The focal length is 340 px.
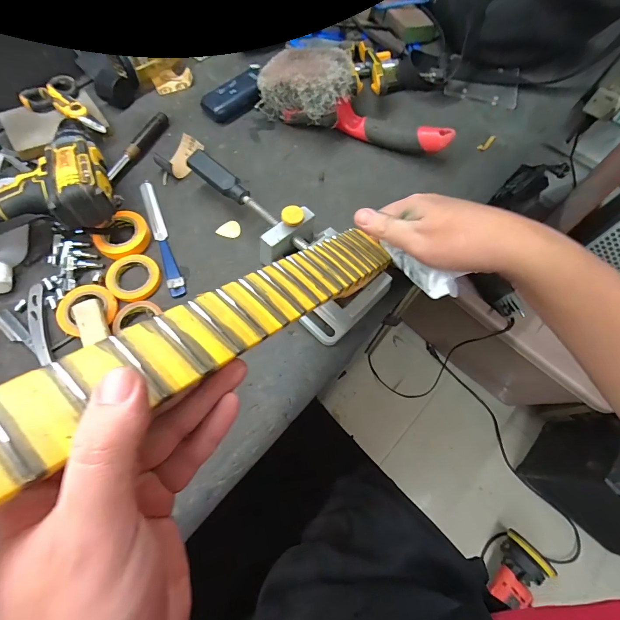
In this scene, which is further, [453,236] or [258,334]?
[453,236]

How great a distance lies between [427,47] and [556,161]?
513 millimetres

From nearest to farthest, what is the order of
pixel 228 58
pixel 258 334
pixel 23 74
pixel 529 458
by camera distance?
pixel 258 334, pixel 23 74, pixel 228 58, pixel 529 458

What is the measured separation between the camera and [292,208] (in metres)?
0.363

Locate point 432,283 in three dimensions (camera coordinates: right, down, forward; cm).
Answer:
(11.7, -2.5, 32.4)

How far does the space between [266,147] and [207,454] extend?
429 millimetres

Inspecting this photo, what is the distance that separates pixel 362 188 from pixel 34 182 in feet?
1.258

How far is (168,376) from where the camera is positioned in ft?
0.575

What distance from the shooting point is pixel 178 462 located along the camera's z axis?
0.632 feet

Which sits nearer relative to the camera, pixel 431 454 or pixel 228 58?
pixel 228 58

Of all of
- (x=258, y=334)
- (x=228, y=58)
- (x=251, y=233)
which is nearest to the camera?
(x=258, y=334)

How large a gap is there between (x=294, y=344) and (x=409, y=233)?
0.167m

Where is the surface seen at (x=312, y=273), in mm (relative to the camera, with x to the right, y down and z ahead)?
(2, -31, 288)

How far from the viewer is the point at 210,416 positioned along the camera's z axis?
0.656 ft

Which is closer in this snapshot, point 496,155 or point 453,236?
point 453,236

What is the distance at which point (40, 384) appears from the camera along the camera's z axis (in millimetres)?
150

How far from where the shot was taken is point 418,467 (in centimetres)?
104.0

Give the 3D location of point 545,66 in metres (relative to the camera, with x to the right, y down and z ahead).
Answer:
(0.390, -0.404, 0.560)

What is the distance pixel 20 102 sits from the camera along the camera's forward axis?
47.0cm

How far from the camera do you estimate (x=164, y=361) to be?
0.590 feet

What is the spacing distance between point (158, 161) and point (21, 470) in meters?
0.411

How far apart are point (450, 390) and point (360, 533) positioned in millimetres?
805

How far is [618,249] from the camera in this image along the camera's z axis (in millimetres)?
725
